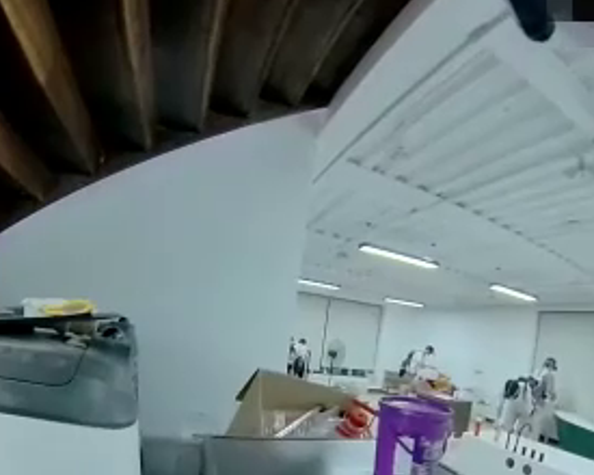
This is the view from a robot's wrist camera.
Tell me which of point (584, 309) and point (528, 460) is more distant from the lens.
point (584, 309)

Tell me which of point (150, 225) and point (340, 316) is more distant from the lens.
point (340, 316)

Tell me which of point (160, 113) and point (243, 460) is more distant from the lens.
point (160, 113)

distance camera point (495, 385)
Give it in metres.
4.55

